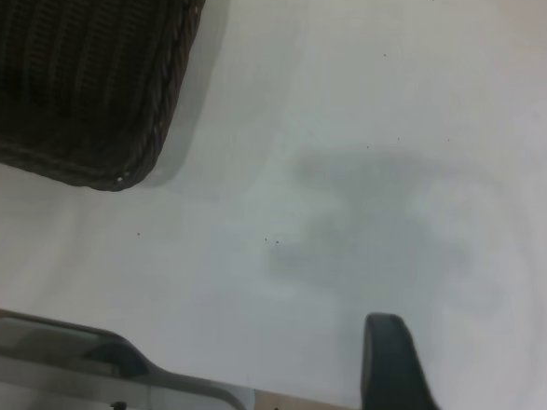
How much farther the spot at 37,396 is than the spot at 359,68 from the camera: 31.8 cm.
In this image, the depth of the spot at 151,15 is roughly 45.1 cm.
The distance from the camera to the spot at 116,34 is 45.2 cm.
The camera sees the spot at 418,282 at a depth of 47.4 cm.
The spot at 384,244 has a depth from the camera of 47.2 cm.
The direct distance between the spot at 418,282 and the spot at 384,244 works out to 4.3 cm.
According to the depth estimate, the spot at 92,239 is 47.0 cm from the camera.
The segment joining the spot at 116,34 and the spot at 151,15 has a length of 3.1 cm.
